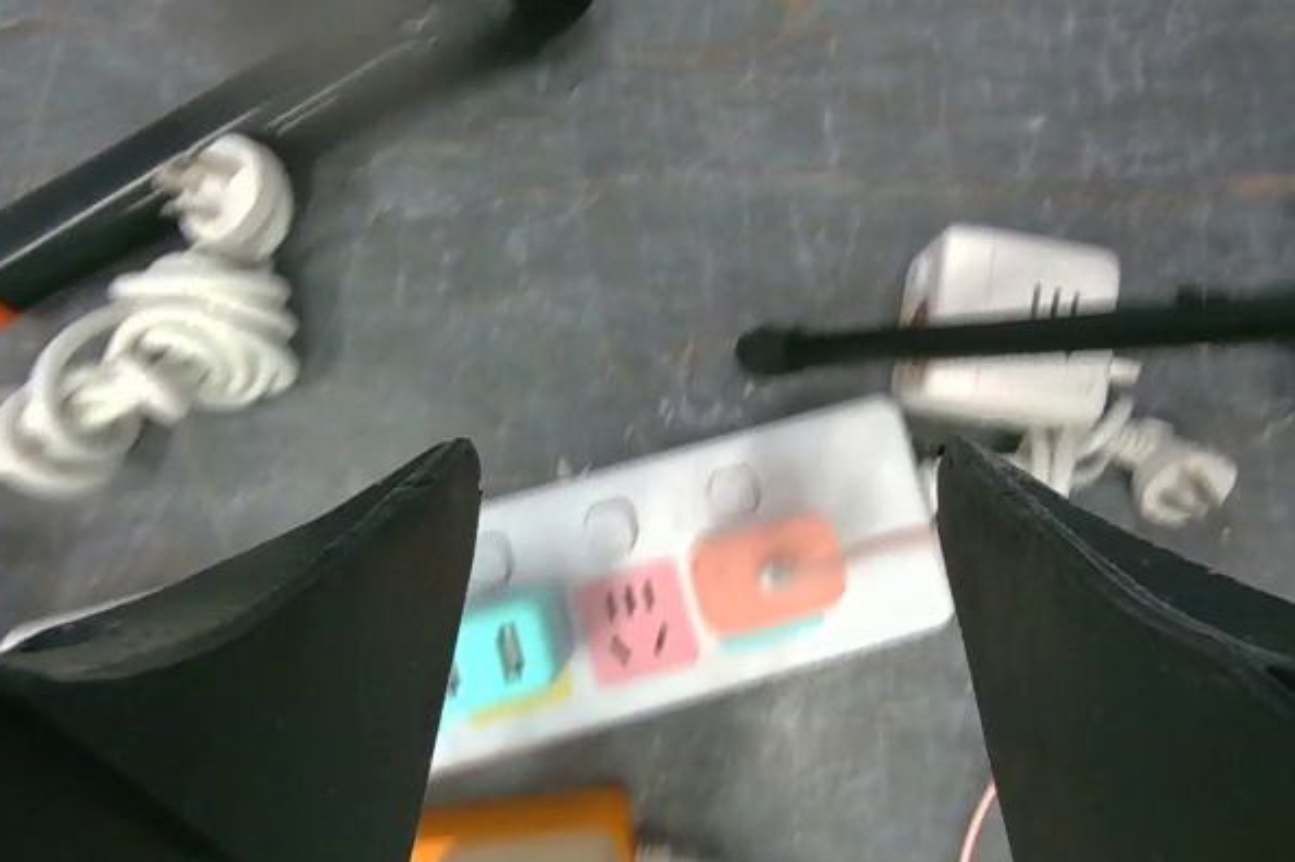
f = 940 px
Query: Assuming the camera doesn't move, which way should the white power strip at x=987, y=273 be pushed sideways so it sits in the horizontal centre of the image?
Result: left
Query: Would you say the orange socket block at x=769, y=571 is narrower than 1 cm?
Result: no
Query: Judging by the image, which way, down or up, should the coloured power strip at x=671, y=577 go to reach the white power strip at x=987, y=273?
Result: up
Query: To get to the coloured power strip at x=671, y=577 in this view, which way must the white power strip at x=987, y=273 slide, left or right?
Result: left
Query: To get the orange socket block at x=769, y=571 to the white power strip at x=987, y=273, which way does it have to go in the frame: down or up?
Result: up
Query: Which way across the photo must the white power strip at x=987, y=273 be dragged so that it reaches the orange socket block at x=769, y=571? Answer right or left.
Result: left
